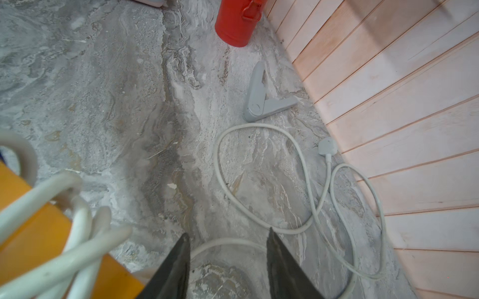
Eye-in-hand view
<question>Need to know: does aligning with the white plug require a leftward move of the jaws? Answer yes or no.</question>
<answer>No.</answer>
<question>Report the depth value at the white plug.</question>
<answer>0.348 m.</answer>
